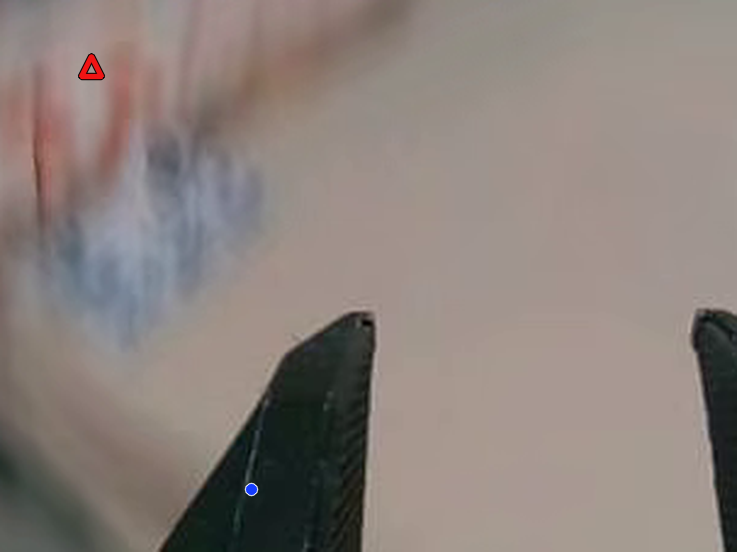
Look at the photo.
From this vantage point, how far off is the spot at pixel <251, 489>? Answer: In this image, the depth of the spot at pixel <251, 489> is roughly 0.081 m.
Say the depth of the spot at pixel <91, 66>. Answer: The image puts the spot at pixel <91, 66> at a depth of 0.911 m.
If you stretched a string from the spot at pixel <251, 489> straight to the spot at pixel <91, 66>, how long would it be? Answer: The distance separating the spot at pixel <251, 489> and the spot at pixel <91, 66> is roughly 0.890 m.
